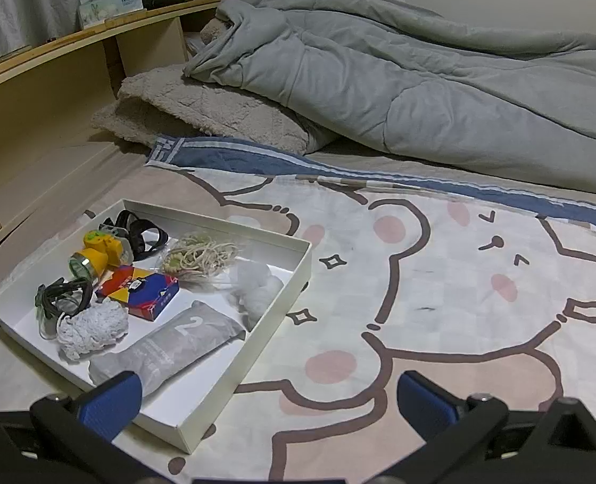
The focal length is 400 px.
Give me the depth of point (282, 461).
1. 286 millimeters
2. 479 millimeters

1.

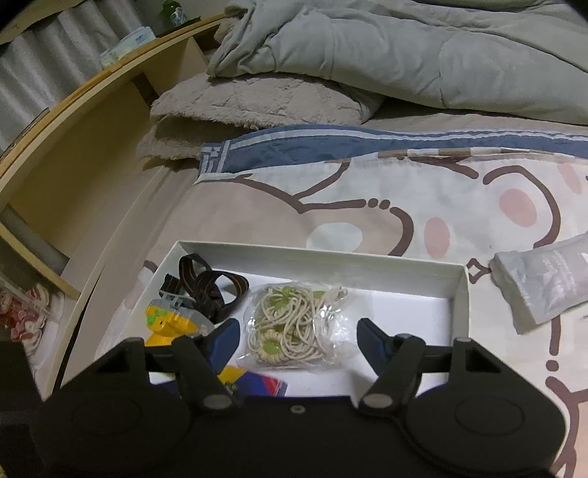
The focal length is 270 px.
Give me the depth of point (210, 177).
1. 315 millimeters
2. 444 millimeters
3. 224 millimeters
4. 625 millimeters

2.

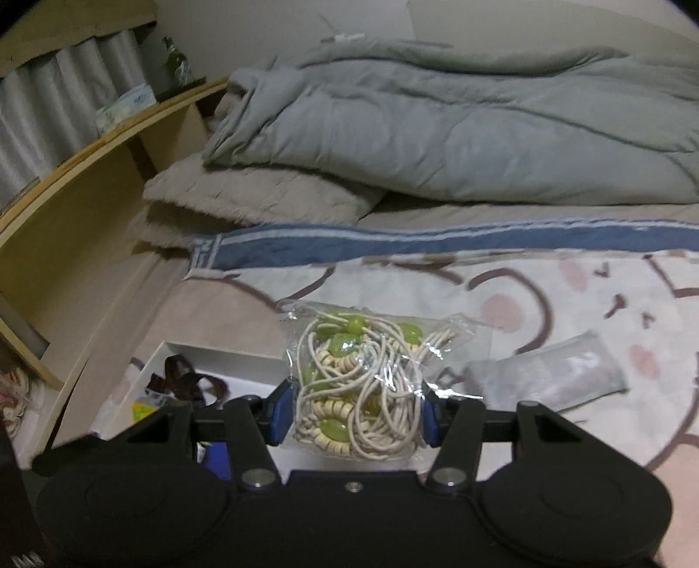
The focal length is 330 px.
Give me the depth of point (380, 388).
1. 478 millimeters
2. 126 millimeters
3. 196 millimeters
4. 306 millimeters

2.

